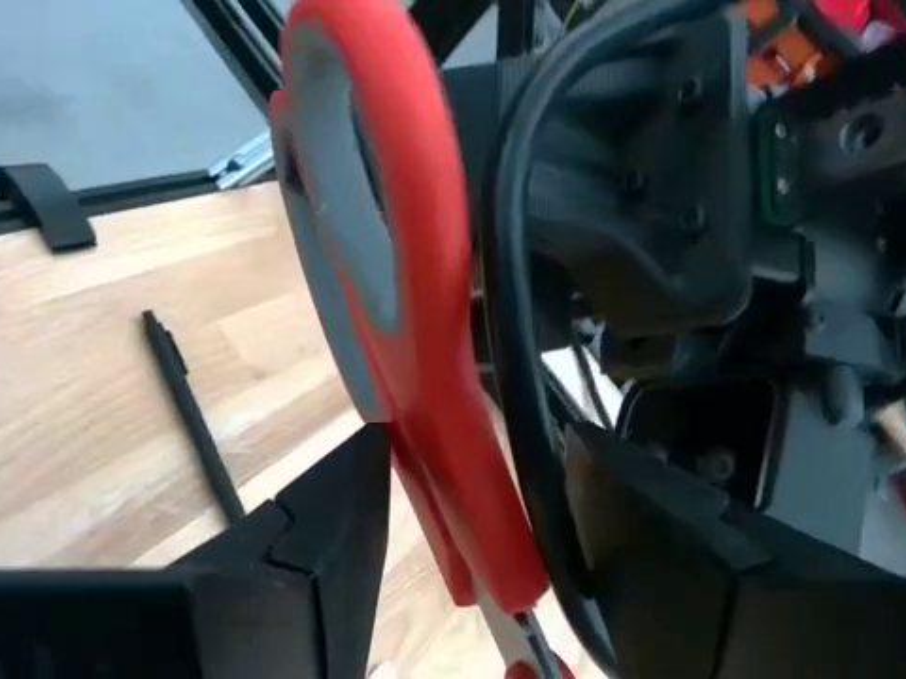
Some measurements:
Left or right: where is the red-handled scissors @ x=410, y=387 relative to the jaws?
Should be left.

